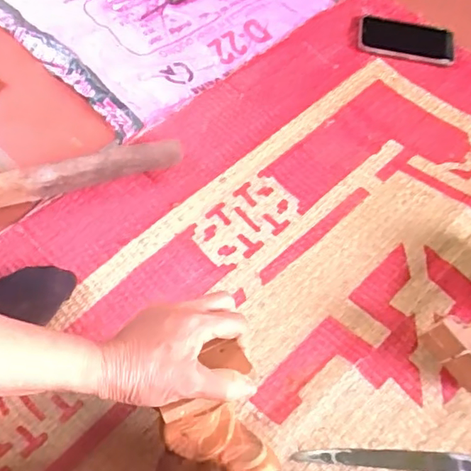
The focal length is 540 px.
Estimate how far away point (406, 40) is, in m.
0.835
